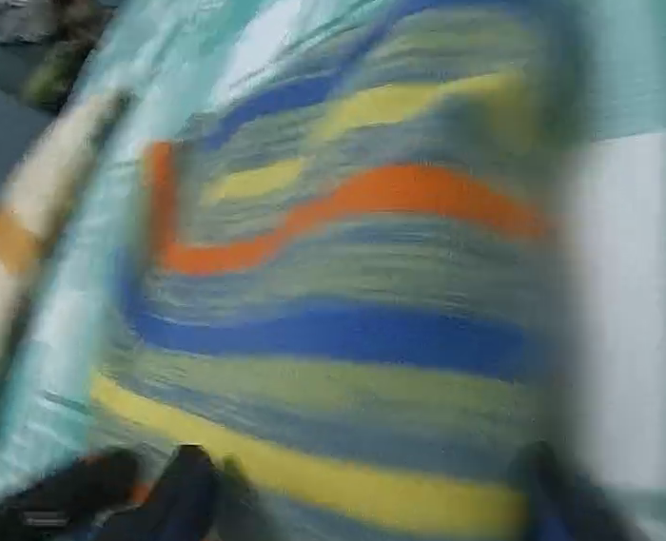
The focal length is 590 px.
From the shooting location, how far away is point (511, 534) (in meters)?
0.081

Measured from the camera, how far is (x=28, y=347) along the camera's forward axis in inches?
15.58

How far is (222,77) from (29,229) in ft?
0.921

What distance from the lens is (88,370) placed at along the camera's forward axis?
263 millimetres

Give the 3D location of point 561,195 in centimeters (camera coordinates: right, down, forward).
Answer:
(4.2, -1.4, 10.1)

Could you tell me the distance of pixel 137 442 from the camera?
169 millimetres

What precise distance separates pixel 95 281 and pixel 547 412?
285mm

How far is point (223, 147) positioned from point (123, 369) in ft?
0.282

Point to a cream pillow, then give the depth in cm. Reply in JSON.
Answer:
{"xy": [24, 259], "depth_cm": 46.4}

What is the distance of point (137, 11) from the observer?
1094 millimetres

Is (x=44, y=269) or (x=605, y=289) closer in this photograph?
(x=605, y=289)

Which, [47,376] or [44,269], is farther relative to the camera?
[44,269]

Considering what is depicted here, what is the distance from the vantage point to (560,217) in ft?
0.326

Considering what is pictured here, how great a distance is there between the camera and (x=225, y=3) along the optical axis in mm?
403

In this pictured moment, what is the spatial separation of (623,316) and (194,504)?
81 millimetres

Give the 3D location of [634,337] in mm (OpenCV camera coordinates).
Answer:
(45, 9, 79)

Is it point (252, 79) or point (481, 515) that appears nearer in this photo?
point (481, 515)

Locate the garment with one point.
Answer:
(346, 336)

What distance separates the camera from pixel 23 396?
0.352 metres
